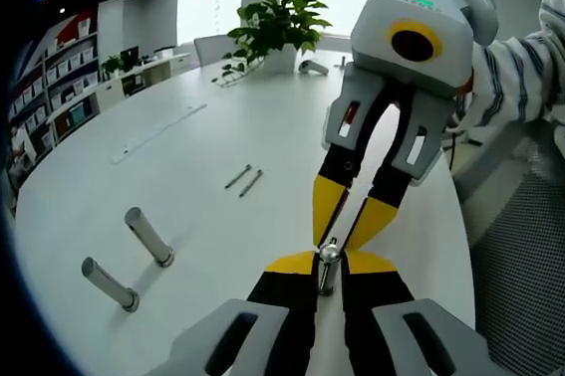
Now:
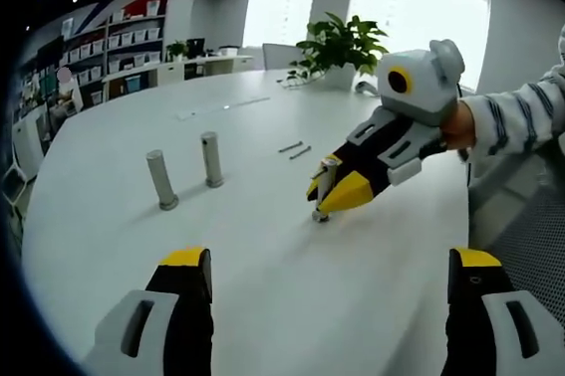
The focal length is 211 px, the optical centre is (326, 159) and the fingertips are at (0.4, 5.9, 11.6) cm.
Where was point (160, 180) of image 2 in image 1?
[108, 288]
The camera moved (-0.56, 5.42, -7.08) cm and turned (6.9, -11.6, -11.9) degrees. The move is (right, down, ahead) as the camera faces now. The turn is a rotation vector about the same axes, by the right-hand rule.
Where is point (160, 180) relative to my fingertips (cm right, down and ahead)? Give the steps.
In image 1: (108, 288)
Lens distortion: too large to triangulate
Depth by eye ≈ 16.8 cm
Right of the camera ≈ -17.1 cm
Down from the camera ≈ 2.2 cm
From the fingertips = (right, down, depth) − fingertips = (-17.1, 2.2, 16.8) − (0.4, 5.9, 11.6) = (-17.5, -3.7, 5.2) cm
Between the fingers? no
